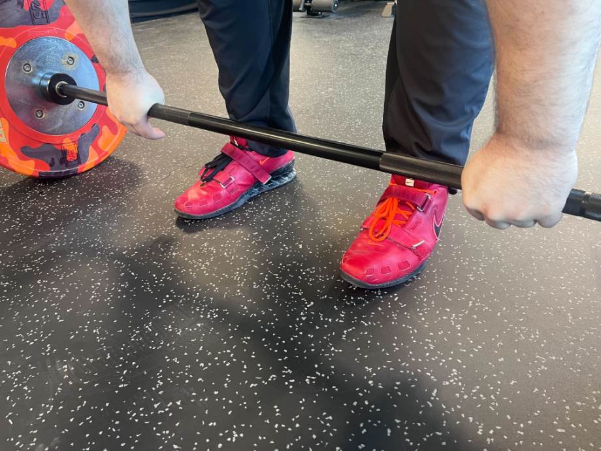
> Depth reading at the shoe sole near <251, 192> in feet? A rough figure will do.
4 ft
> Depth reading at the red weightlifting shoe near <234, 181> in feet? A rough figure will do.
4 ft
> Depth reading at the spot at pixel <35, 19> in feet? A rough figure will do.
4 ft
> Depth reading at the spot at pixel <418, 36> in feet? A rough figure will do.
3 ft
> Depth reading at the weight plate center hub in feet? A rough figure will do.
4 ft
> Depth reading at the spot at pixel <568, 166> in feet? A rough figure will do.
2 ft
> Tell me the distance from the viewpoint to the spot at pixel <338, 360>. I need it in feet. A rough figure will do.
3 ft
